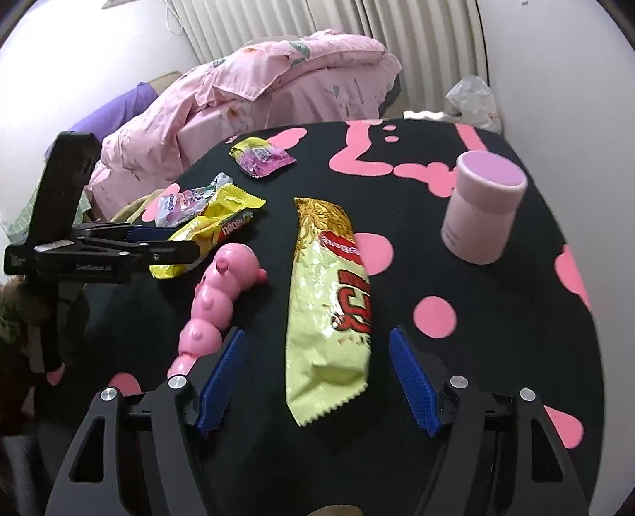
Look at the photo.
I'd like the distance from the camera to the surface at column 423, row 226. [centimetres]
approx. 19.4cm
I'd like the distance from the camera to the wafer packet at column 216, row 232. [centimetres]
approx. 21.4cm
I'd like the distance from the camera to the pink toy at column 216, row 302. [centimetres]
approx. 14.6cm
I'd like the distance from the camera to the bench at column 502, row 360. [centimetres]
approx. 11.0cm
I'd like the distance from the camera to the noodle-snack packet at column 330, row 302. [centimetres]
approx. 12.1cm
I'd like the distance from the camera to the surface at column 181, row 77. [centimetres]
approx. 61.6cm
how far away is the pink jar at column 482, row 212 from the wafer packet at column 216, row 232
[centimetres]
approx. 20.8cm
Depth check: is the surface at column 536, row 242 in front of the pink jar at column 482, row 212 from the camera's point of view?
no
